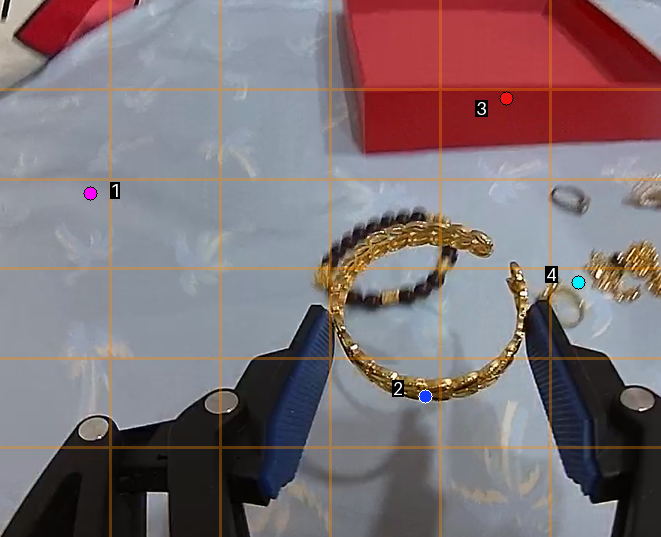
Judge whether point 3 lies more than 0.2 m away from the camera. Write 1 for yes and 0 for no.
1
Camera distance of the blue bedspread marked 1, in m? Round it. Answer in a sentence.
It's about 0.26 m away.
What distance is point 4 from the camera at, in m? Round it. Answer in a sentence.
Its depth is about 0.20 m.
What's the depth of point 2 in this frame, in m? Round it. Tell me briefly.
Somewhere near 0.12 m.
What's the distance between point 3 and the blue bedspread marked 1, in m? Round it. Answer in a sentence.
They're about 0.26 m apart.
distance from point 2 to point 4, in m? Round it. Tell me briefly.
About 0.13 m apart.
